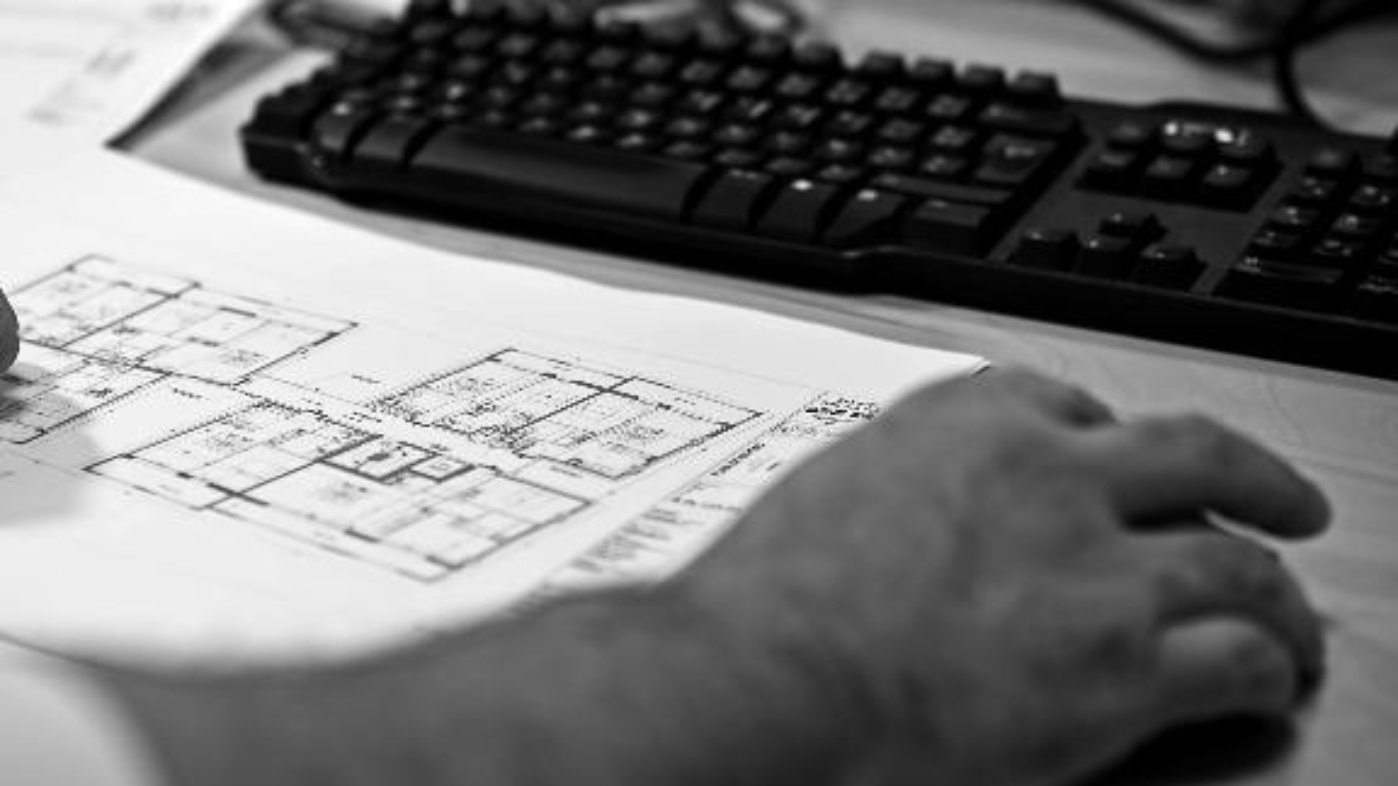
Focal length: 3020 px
What distance separates the keyboard key at column 559, row 171 from the spot at pixel column 408, row 692?
17 inches

Checking: how far is the keyboard key at column 559, row 171 from my camera right now?
44 inches

Which is closer: the spot at pixel column 95, row 23, the spot at pixel column 408, row 692?
The spot at pixel column 408, row 692

Which is the more faraway one, the spot at pixel column 797, row 238 or the spot at pixel column 1384, row 547?
The spot at pixel column 797, row 238

